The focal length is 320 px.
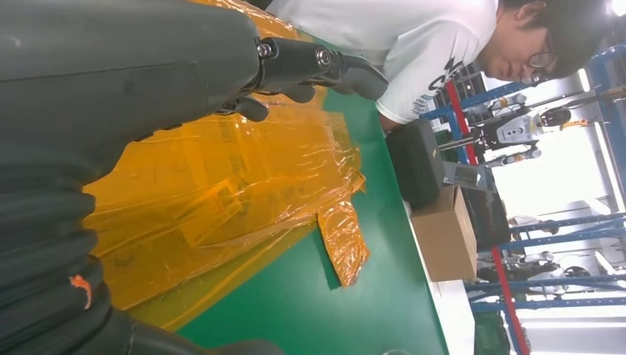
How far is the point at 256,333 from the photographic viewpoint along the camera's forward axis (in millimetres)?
317

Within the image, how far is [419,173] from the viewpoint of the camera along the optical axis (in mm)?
864

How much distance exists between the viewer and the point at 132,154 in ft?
0.816
